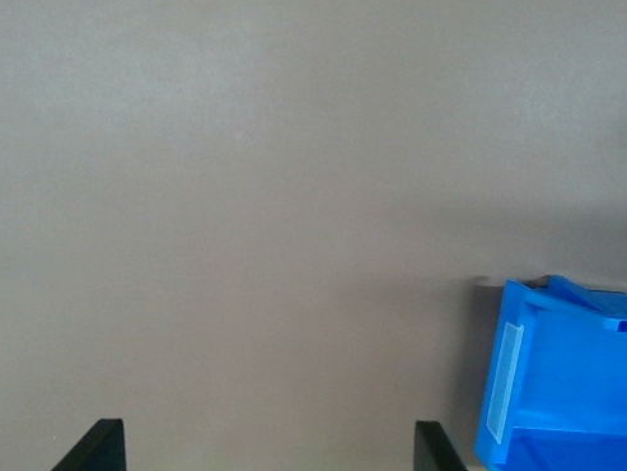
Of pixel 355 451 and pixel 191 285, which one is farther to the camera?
pixel 355 451

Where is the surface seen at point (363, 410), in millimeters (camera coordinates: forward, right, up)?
(651, 66, -236)

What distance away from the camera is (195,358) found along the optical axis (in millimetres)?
642

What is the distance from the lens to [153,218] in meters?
0.606

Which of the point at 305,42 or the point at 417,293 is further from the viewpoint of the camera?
the point at 417,293

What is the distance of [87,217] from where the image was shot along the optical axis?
1.994ft

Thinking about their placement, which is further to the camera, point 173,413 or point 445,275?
point 173,413

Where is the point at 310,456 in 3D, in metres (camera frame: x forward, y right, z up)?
(0.667, -0.004, -0.307)

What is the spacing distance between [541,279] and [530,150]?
6.20 inches

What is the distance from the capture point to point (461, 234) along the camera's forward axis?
1.973ft

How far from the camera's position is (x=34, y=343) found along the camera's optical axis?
64.4 centimetres

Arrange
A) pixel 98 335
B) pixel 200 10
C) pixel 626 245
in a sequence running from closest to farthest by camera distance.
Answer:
pixel 200 10
pixel 626 245
pixel 98 335

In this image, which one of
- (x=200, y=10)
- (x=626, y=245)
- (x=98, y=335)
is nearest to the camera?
(x=200, y=10)

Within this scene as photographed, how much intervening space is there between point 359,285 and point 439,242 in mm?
111

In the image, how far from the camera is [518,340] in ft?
1.877

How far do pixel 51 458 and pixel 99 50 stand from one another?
0.562 metres

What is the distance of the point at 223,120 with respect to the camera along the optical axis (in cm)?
58.2

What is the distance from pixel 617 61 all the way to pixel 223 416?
64.2 centimetres

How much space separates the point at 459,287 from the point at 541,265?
0.331 feet

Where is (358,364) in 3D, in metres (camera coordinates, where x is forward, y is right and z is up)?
(0.638, 0.058, -0.169)

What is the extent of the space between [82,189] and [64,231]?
0.198ft

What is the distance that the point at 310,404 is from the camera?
65.1 cm

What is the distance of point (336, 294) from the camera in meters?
0.620
